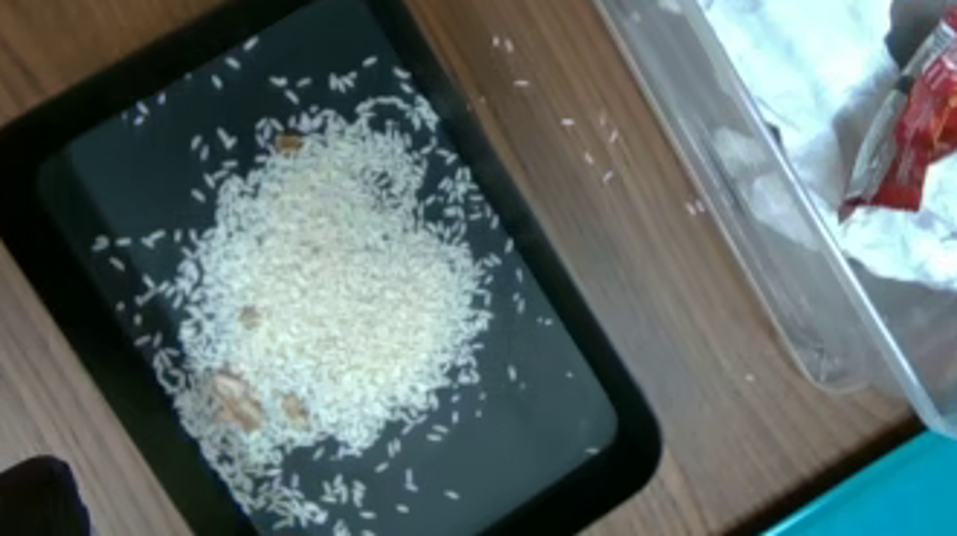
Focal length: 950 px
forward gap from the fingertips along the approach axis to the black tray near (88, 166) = 29.8 centimetres
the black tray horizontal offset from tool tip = left by 19.8 centimetres
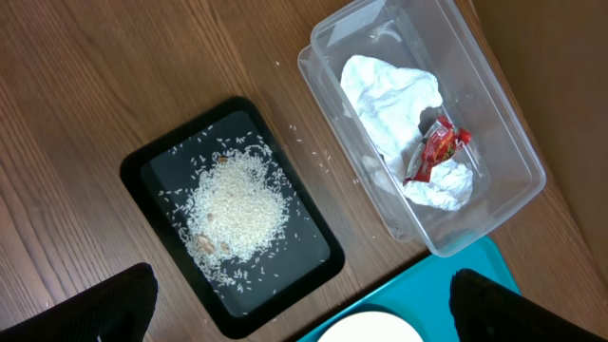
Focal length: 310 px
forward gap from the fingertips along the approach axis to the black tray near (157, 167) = 29.8 centimetres
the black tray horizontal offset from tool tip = left by 19.8 centimetres
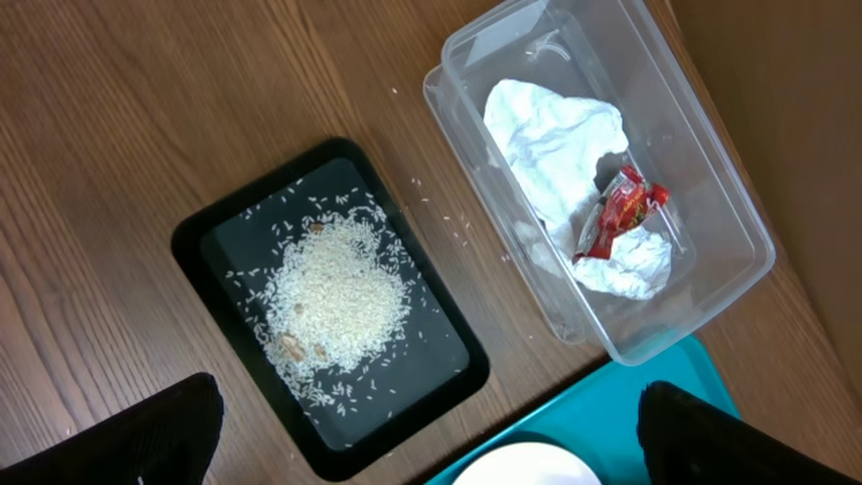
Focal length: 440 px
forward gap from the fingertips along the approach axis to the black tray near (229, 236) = 30.0 centimetres
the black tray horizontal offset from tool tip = left by 19.2 centimetres
